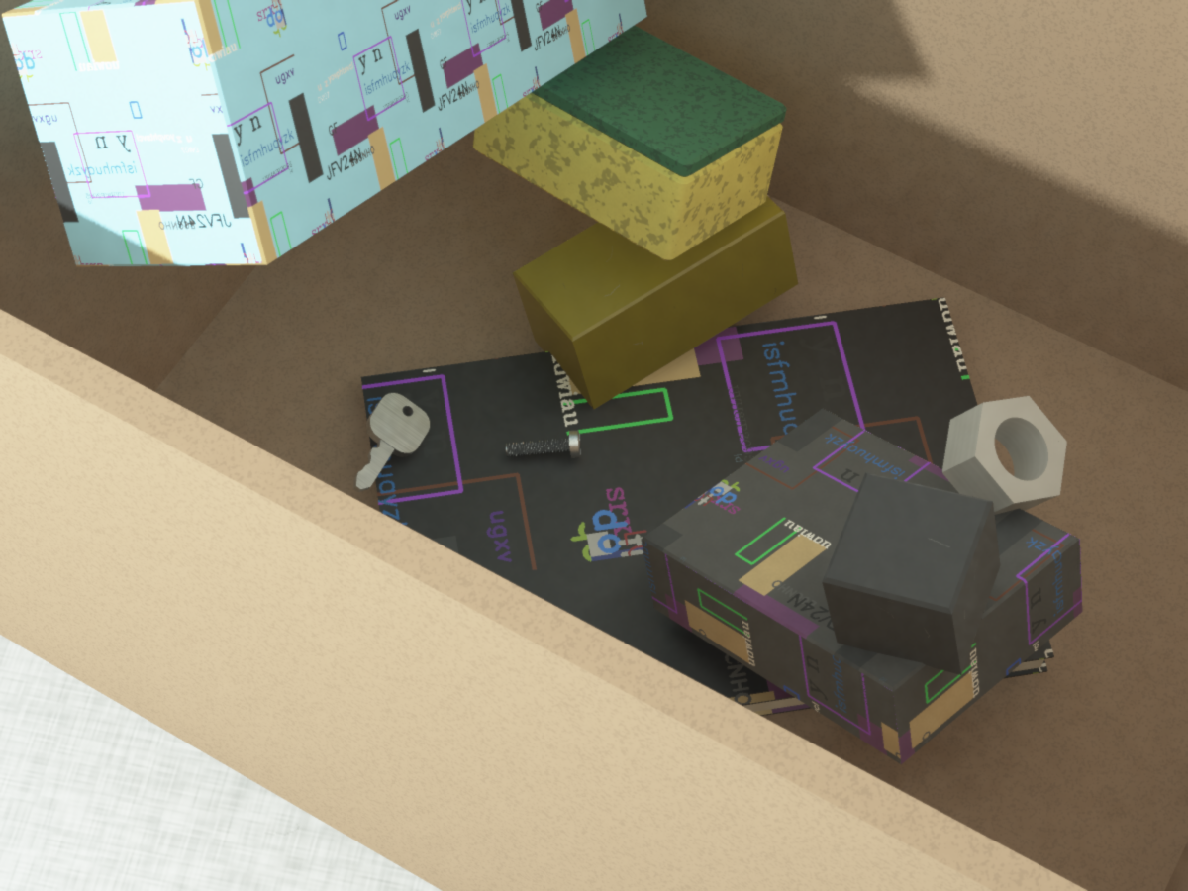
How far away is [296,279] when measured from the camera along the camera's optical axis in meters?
0.802

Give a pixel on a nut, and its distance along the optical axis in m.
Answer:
(1025, 447), 0.681 m

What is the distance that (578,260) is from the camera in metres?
0.753

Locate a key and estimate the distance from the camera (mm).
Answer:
(391, 435), 745 mm

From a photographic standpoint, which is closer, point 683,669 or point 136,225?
point 136,225

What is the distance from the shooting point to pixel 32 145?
632 millimetres

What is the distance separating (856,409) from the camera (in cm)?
76.3

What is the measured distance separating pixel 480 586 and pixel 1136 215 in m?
0.325

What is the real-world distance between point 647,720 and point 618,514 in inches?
9.97

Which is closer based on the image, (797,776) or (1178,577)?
(797,776)

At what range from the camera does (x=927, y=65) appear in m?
0.722

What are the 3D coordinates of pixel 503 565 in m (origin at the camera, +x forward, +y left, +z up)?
(0.730, 0.030, -0.040)

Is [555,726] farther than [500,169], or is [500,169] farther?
[500,169]

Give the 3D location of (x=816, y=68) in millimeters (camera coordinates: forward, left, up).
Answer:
(753, -76, 129)

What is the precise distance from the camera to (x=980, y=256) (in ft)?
2.577

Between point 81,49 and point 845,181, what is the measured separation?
1.073 feet

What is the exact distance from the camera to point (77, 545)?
0.612 metres

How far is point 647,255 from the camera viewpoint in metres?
0.748

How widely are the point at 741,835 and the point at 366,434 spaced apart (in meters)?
0.294
